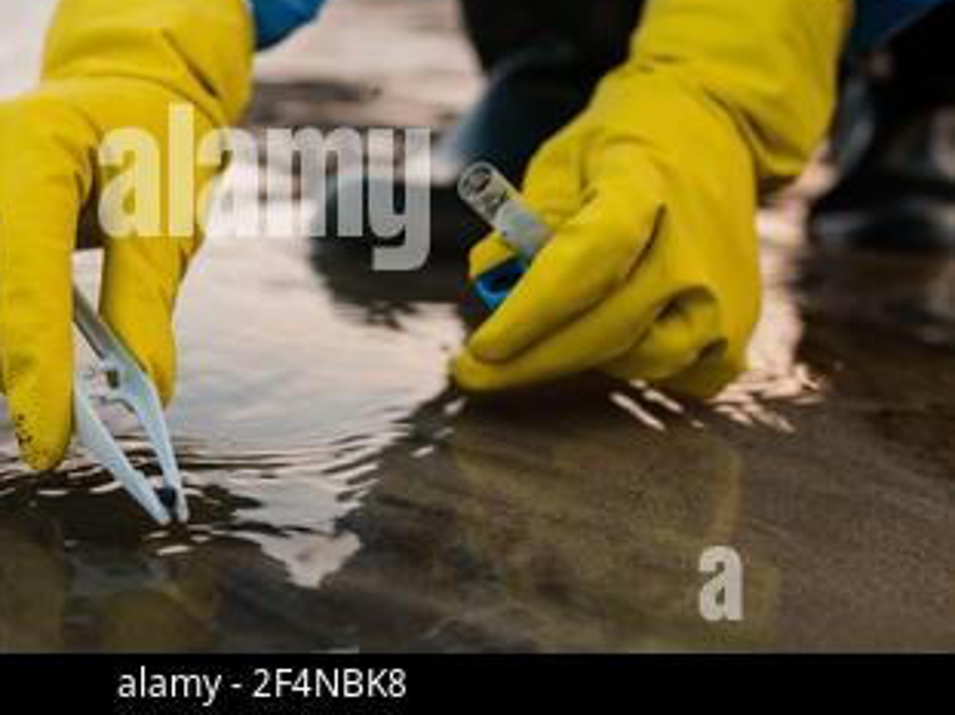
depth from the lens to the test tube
0.921 m.
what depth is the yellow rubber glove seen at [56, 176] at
0.865 m.
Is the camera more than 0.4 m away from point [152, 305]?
Yes.
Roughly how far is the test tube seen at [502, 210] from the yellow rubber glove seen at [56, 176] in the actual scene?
0.190 m.
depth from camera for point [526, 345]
0.928 m.
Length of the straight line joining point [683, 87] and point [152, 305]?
0.280 m.
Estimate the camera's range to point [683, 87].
0.998 m.
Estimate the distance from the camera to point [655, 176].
0.932 m.
